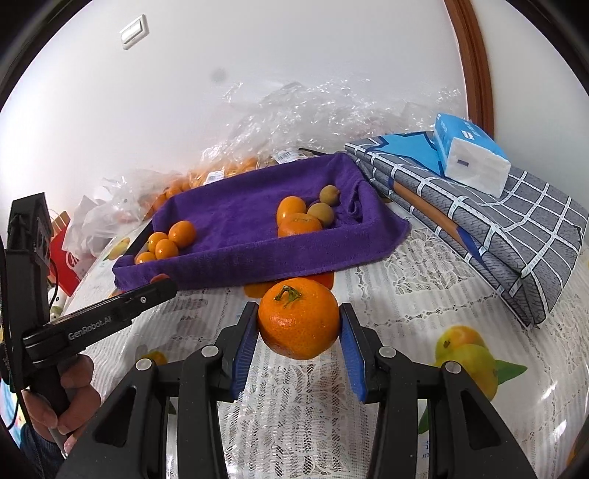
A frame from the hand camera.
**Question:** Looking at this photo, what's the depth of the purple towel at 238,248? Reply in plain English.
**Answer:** 19.1cm from the camera.

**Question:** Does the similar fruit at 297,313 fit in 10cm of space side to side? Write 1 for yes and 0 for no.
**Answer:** 1

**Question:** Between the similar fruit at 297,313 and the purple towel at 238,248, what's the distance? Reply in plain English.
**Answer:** It comes to 11.1cm.

